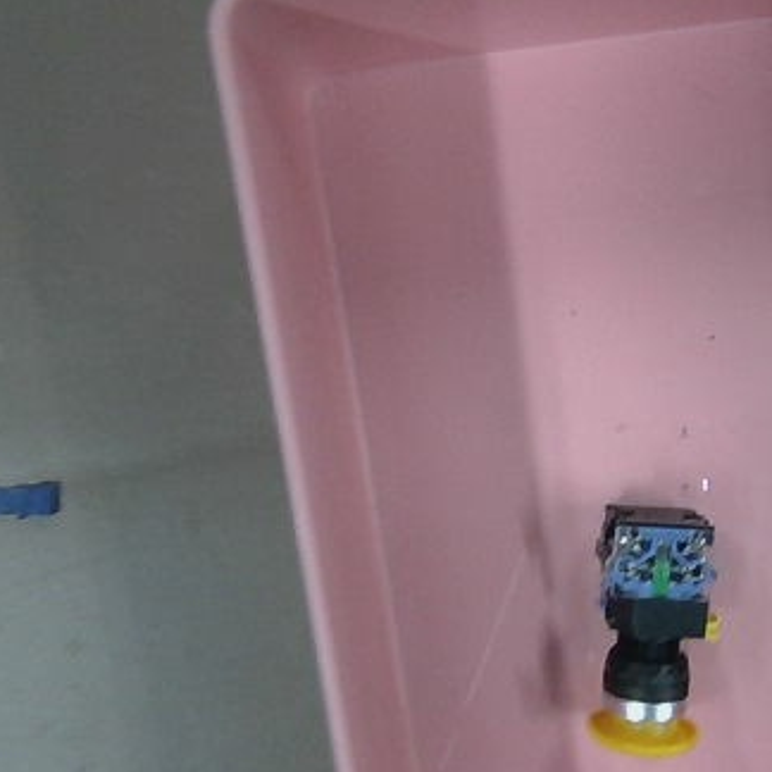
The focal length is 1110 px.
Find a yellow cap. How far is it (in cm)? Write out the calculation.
Position in the image: (649, 739)
Edge pixels: (593, 730), (697, 742)
Apparent size = √((697 - 593)² + (742 - 730)²) = 105 px
True size ≈ 3.5 cm
Distance from the camera = focal length × true size / apparent size = 1110 × 3.5 / 105 = 37.0 cm
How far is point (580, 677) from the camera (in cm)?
39.0
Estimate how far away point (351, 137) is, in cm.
35.1
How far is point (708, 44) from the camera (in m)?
0.356
